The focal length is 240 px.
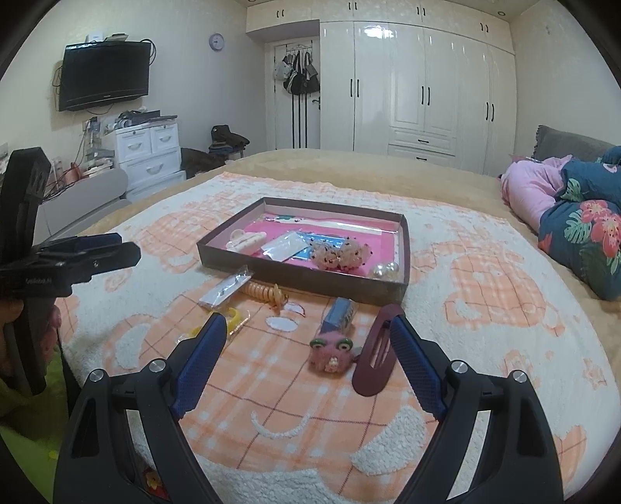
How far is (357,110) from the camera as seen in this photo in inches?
89.20

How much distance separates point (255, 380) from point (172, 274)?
0.23m

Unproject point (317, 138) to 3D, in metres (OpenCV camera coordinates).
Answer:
(0.126, -1.621, 3.041)

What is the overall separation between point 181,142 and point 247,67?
152.2 cm

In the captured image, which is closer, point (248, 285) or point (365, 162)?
point (248, 285)

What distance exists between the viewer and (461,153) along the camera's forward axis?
2.09 metres

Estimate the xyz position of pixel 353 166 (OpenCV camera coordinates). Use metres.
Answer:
(0.217, -0.422, 1.068)

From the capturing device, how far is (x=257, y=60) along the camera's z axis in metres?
2.46

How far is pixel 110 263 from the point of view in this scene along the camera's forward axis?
0.404ft

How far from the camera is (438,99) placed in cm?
188.1

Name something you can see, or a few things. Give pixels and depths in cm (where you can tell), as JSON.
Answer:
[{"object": "orange coil tie", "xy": [261, 291]}, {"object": "maroon snap clip", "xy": [379, 359], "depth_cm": 19.1}, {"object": "pink fuzzy clip", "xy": [331, 352], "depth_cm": 19.0}, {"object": "blue clip", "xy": [340, 313], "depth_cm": 22.6}, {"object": "wall television", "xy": [105, 74]}, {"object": "shallow brown box", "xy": [303, 276], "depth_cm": 29.1}]

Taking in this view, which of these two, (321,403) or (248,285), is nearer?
(321,403)

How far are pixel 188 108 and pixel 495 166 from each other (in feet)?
10.95

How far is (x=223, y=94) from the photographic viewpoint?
2.14 meters

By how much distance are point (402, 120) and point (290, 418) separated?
277.1 centimetres

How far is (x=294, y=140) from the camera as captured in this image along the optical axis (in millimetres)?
3192

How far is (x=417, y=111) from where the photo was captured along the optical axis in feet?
6.73

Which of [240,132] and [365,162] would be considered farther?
[240,132]
